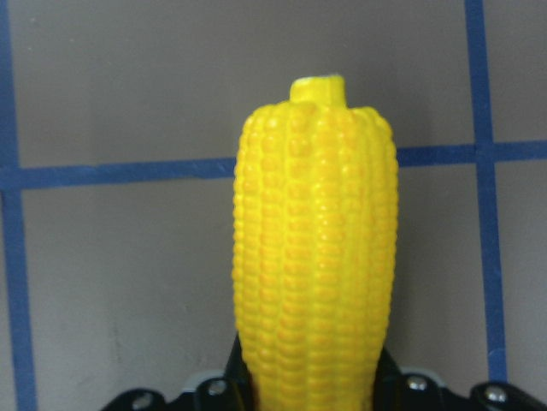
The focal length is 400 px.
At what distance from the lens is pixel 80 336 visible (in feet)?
0.628

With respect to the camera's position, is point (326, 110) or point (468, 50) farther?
point (468, 50)

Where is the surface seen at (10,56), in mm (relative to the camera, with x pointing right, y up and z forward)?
(-126, 72, 188)

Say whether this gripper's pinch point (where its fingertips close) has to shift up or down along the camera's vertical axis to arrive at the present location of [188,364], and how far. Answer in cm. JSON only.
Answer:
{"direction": "down", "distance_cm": 1.9}

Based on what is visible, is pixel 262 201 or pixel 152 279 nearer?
pixel 262 201

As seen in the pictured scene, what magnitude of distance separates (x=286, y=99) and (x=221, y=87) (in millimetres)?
32

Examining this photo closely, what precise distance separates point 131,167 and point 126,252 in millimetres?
41

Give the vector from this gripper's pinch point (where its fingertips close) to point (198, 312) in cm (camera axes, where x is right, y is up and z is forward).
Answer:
(-4.9, 0.6, 3.4)

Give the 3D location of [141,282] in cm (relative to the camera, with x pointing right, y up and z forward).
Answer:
(-6.5, -3.7, 19.3)

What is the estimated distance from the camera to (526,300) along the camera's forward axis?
0.674ft

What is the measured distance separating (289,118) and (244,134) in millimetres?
17

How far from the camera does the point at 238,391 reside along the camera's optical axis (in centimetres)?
11.0

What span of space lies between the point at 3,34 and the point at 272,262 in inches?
6.92

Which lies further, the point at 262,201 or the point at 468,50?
the point at 468,50

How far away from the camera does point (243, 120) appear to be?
195 mm

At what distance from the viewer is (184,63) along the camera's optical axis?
0.193m

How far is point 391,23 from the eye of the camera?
0.653ft

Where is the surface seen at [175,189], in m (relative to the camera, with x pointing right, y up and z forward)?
(-0.048, 0.008, 0.193)

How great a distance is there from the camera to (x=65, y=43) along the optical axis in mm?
190

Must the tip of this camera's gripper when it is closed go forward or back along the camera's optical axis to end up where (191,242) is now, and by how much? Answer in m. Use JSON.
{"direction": "forward", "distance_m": 0.034}

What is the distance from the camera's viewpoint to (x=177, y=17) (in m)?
0.193

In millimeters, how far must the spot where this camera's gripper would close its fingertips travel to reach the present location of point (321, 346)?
46

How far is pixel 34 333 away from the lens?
190mm

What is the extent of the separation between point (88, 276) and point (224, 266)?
0.065 metres

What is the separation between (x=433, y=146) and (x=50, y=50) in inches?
7.62
